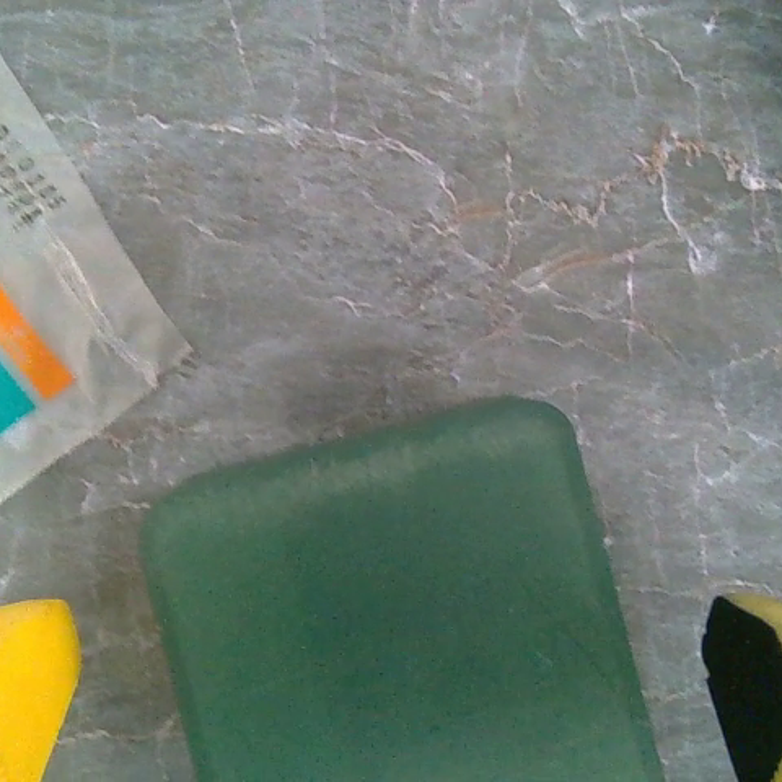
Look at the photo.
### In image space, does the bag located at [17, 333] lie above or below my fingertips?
above

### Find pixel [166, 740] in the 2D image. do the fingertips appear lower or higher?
higher

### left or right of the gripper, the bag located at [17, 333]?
left

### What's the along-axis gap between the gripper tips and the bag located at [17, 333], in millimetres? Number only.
40

